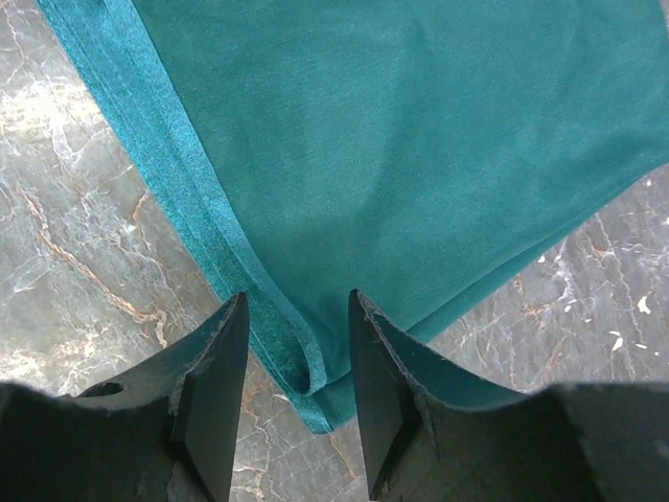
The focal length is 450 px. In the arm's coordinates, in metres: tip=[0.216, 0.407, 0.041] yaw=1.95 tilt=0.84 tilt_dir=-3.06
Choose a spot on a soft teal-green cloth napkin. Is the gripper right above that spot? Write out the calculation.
Soft teal-green cloth napkin: pixel (377, 143)
Going straight down, the gripper lands at: (279, 291)
Error right in the picture: about 0.042 m
Error up in the picture: about 0.057 m
Picture right, in the arm's axes = (cos(yaw), sin(yaw)) = (cos(1.95), sin(1.95)) = (-0.370, 0.929)
Picture up, in the arm's axes = (-sin(yaw), cos(yaw)) = (-0.929, -0.370)
Move = error right * picture right + error up * picture up = 0.042 * (-0.370, 0.929) + 0.057 * (-0.929, -0.370) = (-0.068, 0.018) m
Goal = tip + move = (0.216, 0.407) + (-0.068, 0.018) = (0.148, 0.425) m
Distance to move = sqrt((-0.068)^2 + 0.018^2) = 0.070 m
Lined up (within 0.02 m)? 0.070 >= 0.02, so no
